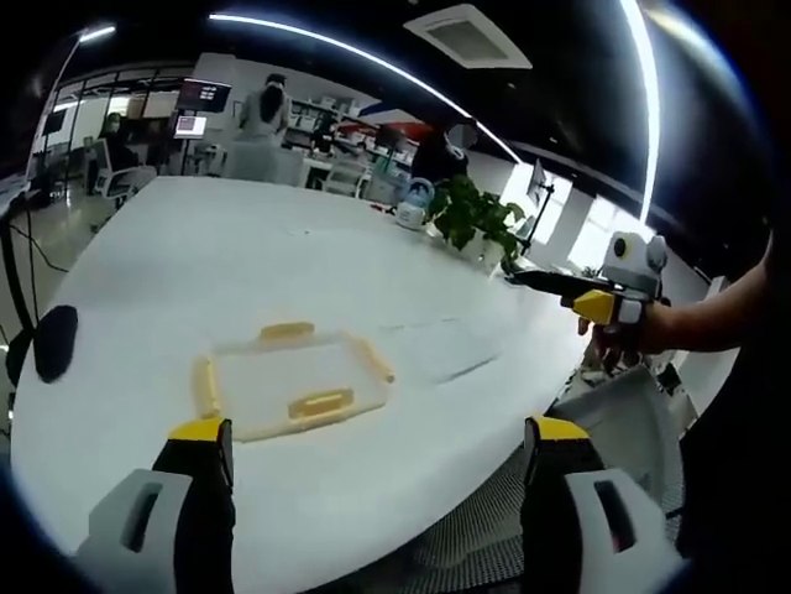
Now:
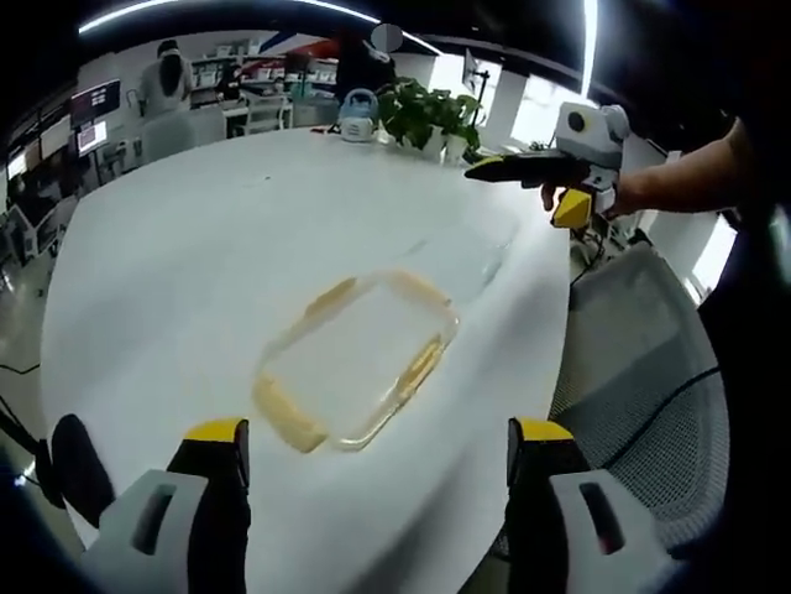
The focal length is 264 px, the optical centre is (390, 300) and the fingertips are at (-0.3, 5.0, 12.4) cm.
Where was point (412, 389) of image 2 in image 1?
[308, 423]
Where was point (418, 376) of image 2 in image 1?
[317, 415]
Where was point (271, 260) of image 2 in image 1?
[268, 292]
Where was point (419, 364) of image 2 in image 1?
[315, 403]
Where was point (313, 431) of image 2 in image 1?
[213, 405]
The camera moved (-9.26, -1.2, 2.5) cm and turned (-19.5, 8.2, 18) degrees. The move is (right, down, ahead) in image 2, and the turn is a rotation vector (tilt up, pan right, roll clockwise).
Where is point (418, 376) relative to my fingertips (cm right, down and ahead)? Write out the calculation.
In image 1: (317, 415)
Lens distortion: small
Corrected for the turn = (317, 415) rotated by (19.5, -8.2, -18) degrees = (308, 343)
Shift in x = 308 − 418 = -110 px
Pixels from centre = 308 − 390 = -82 px
Depth = (focal length × move right − pixels from centre × move ahead) ÷ shift = (264 × (-9.26) − (-82) × 2.5) ÷ (-110) = (-2444.64 − (-205)) ÷ (-110) = -2239.64 ÷ (-110) = 20.4 cm
Right of the camera ≈ 2.2 cm
Down from the camera ≈ 6.1 cm
From the fingertips = (right, down, depth) − fingertips = (2.2, 6.1, 20.4) − (-0.3, 5.0, 12.4) = (2.5, 1.1, 8.0) cm
Between the fingers? no
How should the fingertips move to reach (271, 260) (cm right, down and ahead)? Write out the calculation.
In image 1: (268, 292)
Lens distortion: small
Corrected for the turn = (268, 292) rotated by (19.5, -8.2, -18) degrees = (201, 246)
Shift in x = 201 − 271 = -70 px
Pixels from centre = 201 − 390 = -189 px
Depth = (focal length × move right − pixels from centre × move ahead) ÷ shift = (264 × (-9.26) − (-189) × 2.5) ÷ (-70) = (-2444.64 − (-472.5)) ÷ (-70) = -1972.14 ÷ (-70) = 28.2 cm
Right of the camera ≈ -13.8 cm
Down from the camera ≈ -4.6 cm
From the fingertips = (right, down, depth) − fingertips = (-13.8, -4.6, 28.2) − (-0.3, 5.0, 12.4) = (-13.5, -9.6, 15.8) cm
Between the fingers? no
